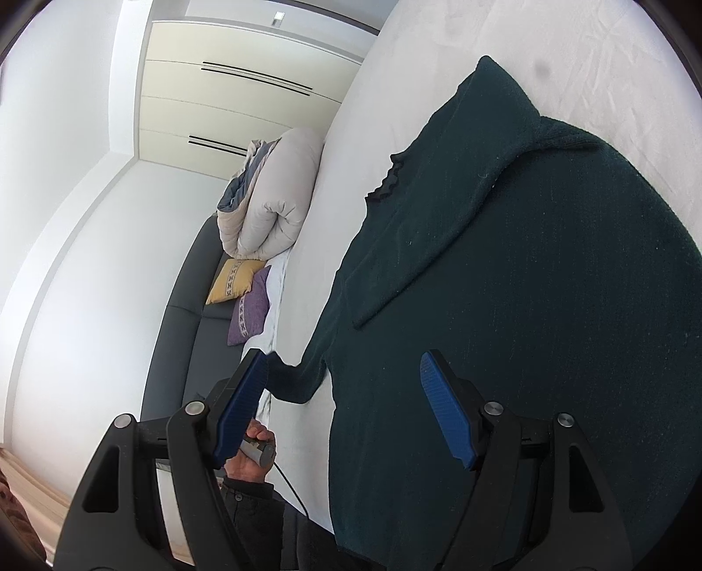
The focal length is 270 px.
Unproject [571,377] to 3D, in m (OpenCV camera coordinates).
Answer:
(0.155, 0.059, 0.134)

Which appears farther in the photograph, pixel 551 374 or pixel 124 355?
pixel 124 355

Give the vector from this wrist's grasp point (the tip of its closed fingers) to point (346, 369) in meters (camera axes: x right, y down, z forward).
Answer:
(-0.002, 0.102, 0.348)

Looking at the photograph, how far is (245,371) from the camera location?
0.10m

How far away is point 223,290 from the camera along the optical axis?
5.538 ft

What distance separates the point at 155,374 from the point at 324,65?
8.558 ft

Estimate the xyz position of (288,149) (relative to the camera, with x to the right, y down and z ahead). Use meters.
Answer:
(-0.317, -0.766, 1.296)

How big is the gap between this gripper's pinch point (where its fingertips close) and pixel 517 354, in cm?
14.7

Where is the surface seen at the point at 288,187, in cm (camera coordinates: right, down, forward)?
(-28.5, -50.8, 123.5)

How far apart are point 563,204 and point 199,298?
2.06m

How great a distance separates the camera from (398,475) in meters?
0.27

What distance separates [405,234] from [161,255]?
2.35 meters

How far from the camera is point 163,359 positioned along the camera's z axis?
4.979 feet

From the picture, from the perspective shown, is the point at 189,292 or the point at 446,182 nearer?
the point at 446,182

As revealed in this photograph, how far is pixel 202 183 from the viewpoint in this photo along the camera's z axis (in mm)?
2470

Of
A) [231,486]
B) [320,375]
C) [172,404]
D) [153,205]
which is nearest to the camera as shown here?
[231,486]

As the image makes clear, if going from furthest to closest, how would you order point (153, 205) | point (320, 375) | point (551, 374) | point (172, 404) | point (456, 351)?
point (153, 205) → point (172, 404) → point (320, 375) → point (456, 351) → point (551, 374)

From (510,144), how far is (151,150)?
3308 mm

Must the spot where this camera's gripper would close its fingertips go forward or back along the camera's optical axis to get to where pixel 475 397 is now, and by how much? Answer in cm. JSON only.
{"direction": "back", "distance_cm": 4.7}

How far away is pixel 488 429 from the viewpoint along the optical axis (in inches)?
2.72

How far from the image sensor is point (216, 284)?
5.645ft

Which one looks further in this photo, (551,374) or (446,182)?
(446,182)

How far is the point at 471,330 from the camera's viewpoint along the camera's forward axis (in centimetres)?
23.9

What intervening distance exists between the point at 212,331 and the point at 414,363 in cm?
177.0

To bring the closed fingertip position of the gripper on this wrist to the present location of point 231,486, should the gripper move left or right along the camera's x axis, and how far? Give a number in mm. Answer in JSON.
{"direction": "left", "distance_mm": 201}

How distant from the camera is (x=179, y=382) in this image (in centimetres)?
150.8

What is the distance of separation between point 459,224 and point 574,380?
7.88 inches
